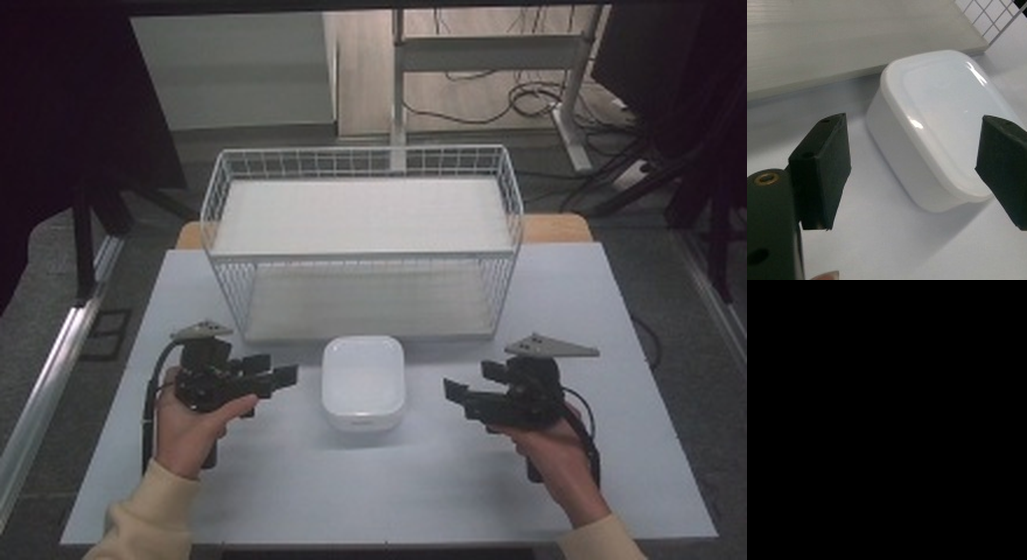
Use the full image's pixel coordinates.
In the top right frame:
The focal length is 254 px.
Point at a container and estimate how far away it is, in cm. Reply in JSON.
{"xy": [938, 123], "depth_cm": 18.5}
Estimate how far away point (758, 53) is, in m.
0.208
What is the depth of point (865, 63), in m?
0.254
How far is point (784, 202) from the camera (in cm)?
6.3
